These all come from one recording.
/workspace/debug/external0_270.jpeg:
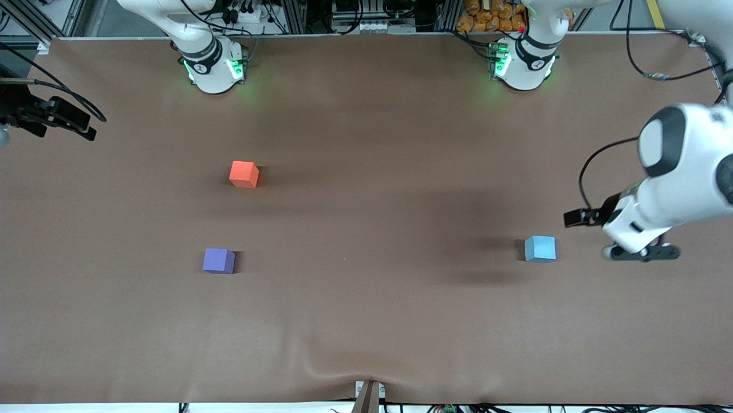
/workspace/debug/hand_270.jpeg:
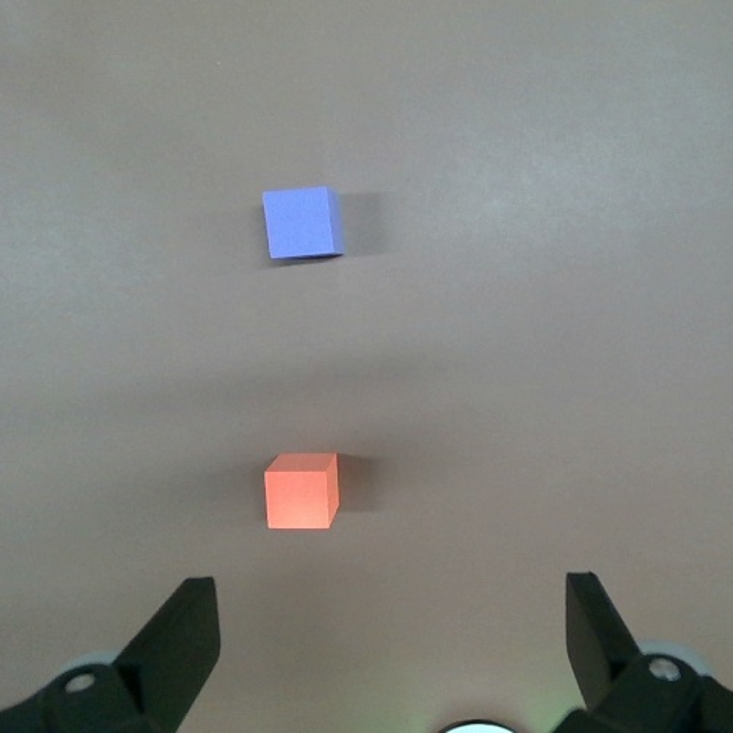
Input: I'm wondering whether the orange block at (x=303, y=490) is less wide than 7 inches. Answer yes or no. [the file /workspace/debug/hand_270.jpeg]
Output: yes
